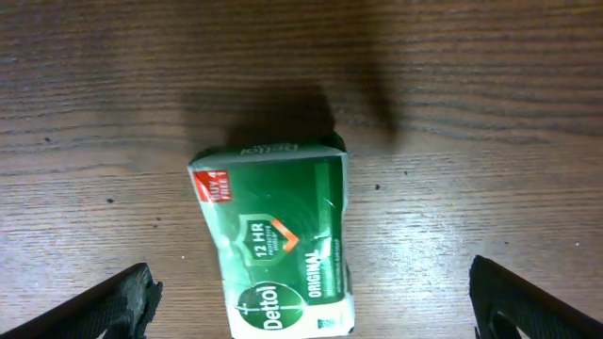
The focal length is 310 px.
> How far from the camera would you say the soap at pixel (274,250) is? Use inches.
4.3 inches
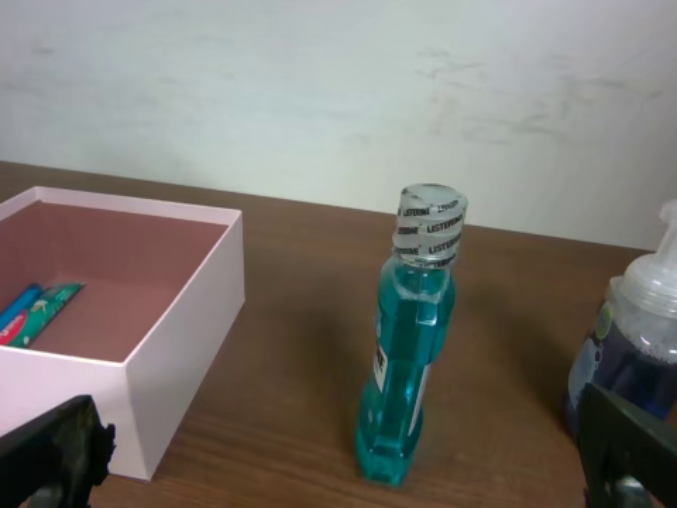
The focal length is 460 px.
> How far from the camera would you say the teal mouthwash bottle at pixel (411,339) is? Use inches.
8.6 inches
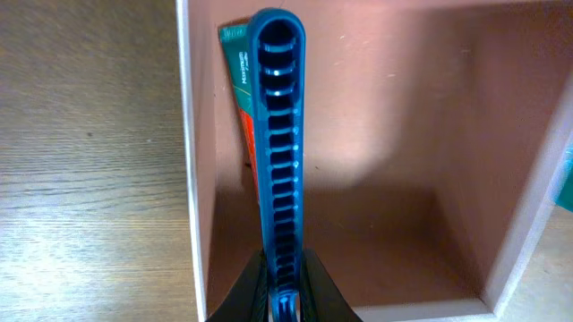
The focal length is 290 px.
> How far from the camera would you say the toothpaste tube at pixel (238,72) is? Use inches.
7.7 inches
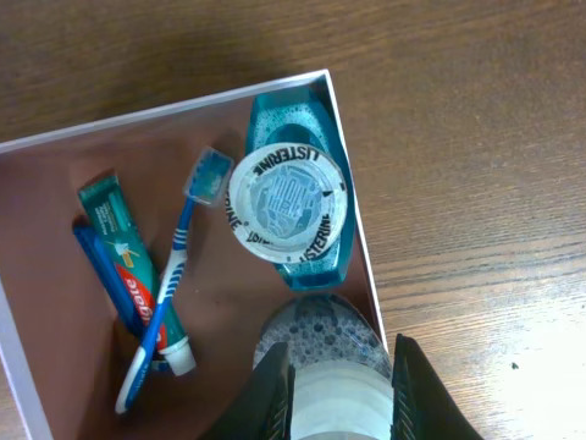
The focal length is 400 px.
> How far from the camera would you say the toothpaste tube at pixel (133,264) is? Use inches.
10.9 inches
